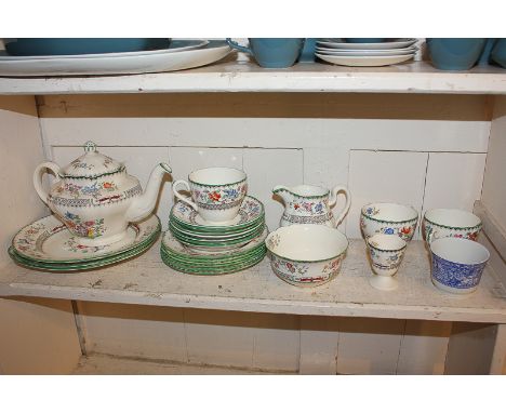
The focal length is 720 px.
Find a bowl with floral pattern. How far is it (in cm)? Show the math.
Pixel: (306, 253)
Opposite edges: (270, 254), (345, 252)
Size in the image = √((345 − 270)² + (254 − 252)²) = 75 px
True size ≈ 11.7 cm
Depth = focal length × true size / size in the image = 720 × 11.7 / 75 = 112.3 cm
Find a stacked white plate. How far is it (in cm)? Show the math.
Pixel: (365, 52)
Opposite edges: (315, 52), (415, 52)
Size in the image = 415 − 315 = 100 px
True size ≈ 13.8 cm
Depth = focal length × true size / size in the image = 720 × 13.8 / 100 = 99.4 cm
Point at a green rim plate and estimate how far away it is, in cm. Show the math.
Pixel: (82, 265)
Opposite edges: (15, 262), (154, 242)
Size in the image = √((154 − 15)² + (262 − 242)²) = 140 px
True size ≈ 21.6 cm
Depth = focal length × true size / size in the image = 720 × 21.6 / 140 = 111.1 cm
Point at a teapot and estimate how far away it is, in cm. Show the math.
Pixel: (98, 196)
Opposite edges: (35, 188), (156, 201)
Size in the image = √((156 − 35)² + (201 − 188)²) = 122 px
True size ≈ 18.9 cm
Depth = focal length × true size / size in the image = 720 × 18.9 / 122 = 111.5 cm
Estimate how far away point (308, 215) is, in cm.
114.7
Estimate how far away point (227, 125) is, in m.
1.205
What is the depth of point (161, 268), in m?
1.148
